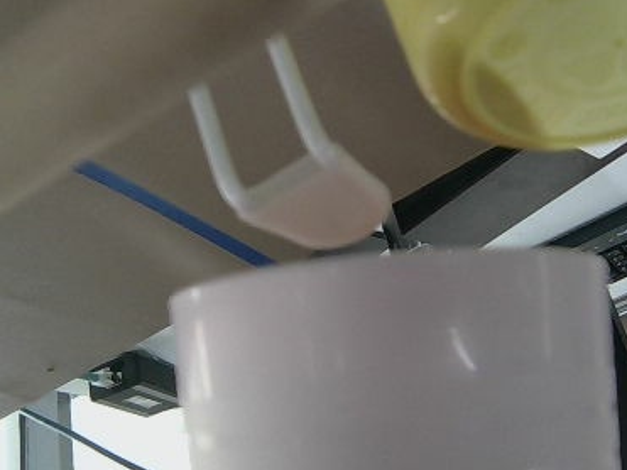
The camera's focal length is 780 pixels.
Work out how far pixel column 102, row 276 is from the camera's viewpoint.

Close to 17.4 in.

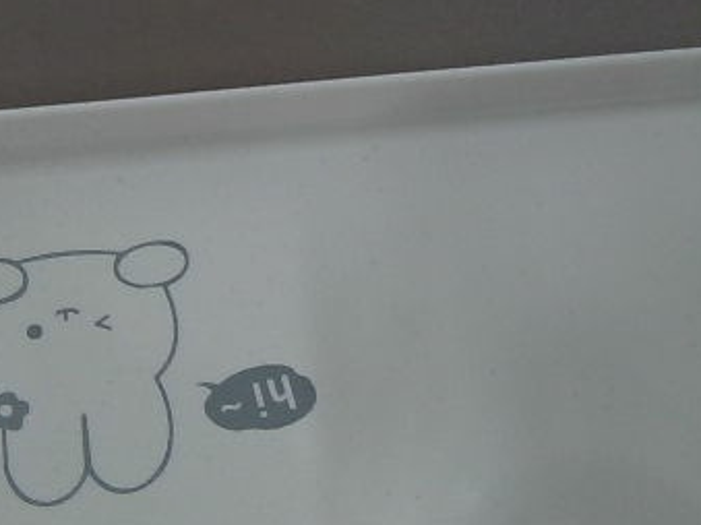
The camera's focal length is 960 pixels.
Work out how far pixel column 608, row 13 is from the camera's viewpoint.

Close to 11.4 in.

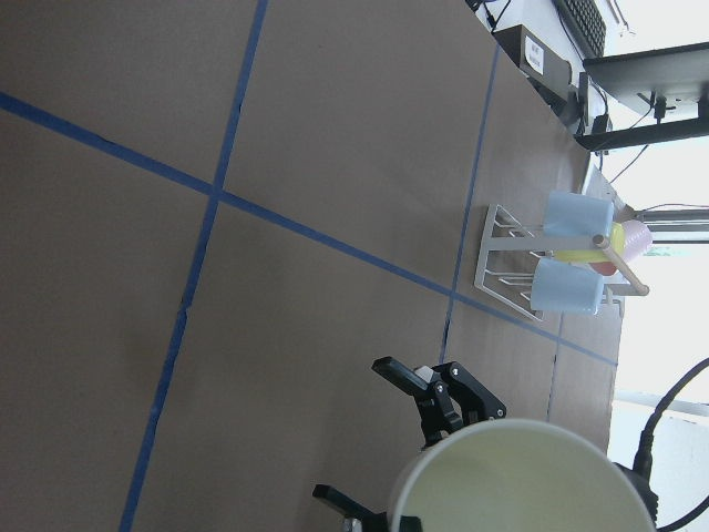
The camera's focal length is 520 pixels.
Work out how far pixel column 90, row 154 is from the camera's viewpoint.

Close to 14.4 in.

